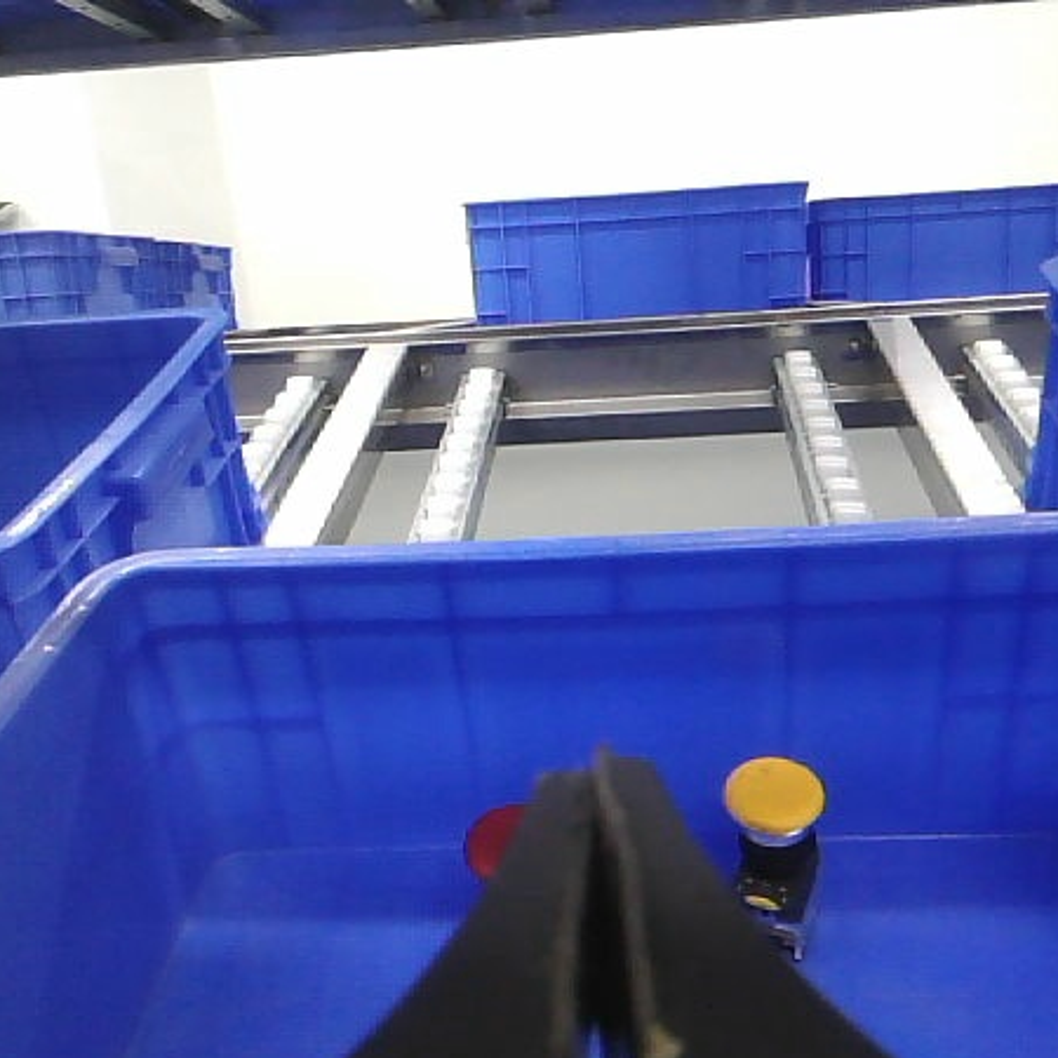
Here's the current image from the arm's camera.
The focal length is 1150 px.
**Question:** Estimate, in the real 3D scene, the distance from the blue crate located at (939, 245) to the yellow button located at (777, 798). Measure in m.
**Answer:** 1.366m

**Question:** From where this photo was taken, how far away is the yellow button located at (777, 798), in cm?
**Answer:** 44.0cm

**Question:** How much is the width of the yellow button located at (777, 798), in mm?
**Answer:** 37mm

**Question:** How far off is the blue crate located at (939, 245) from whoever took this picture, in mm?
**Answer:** 1633mm

